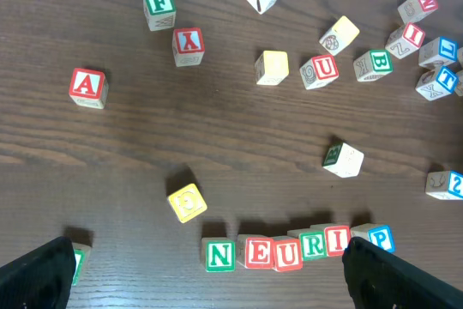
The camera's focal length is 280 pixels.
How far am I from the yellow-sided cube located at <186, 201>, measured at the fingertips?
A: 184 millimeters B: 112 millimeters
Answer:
A: 184 millimeters
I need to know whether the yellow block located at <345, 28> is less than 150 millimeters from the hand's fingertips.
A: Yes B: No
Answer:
B: No
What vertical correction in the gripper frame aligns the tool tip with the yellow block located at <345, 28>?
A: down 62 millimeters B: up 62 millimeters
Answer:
B: up 62 millimeters
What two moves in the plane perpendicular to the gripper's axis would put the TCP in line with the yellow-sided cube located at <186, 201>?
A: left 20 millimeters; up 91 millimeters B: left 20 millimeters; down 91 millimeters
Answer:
B: left 20 millimeters; down 91 millimeters
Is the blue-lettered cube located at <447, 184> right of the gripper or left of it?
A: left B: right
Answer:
B: right
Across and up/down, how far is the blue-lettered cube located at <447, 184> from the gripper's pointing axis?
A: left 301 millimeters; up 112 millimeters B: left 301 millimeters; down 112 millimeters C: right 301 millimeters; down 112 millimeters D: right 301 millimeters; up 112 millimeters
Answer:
C: right 301 millimeters; down 112 millimeters
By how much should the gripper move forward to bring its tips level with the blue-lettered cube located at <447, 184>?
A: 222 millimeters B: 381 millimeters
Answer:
A: 222 millimeters
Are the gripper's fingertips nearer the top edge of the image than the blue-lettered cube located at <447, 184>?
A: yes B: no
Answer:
B: no
